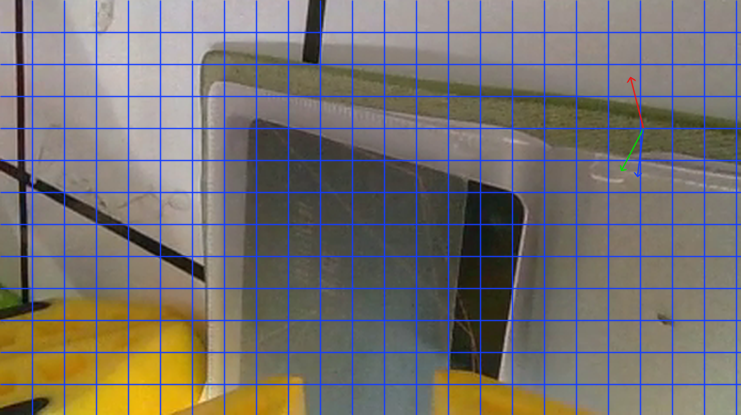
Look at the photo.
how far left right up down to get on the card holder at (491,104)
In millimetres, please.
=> Adjust 19 millimetres to the right and 34 millimetres up.
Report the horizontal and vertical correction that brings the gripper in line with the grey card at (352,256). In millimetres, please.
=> I'd say 2 millimetres to the left and 7 millimetres up.
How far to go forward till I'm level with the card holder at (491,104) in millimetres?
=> Around 26 millimetres forward.
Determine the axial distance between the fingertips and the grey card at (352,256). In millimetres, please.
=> Close to 26 millimetres.
